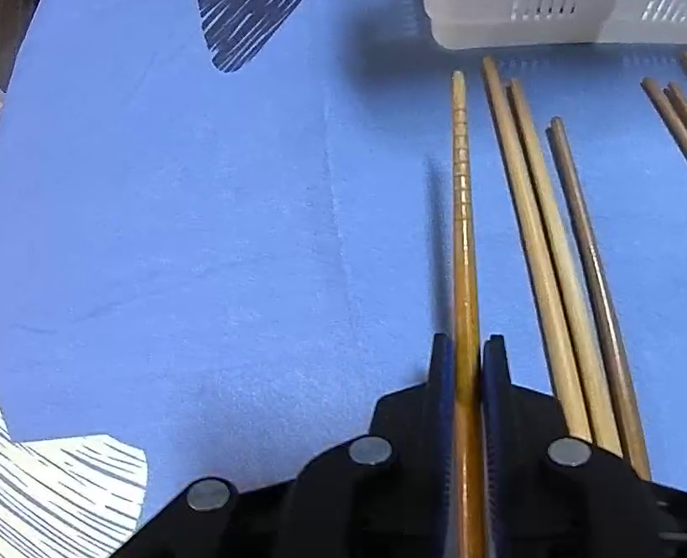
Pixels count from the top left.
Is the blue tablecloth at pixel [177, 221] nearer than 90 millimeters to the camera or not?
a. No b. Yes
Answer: a. No
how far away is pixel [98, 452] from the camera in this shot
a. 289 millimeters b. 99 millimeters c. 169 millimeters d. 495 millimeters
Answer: c. 169 millimeters
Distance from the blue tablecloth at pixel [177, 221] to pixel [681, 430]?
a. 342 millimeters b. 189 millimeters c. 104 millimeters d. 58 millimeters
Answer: b. 189 millimeters
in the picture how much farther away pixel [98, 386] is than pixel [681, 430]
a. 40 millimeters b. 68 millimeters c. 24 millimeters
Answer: a. 40 millimeters
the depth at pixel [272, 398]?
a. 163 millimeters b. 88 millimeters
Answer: a. 163 millimeters
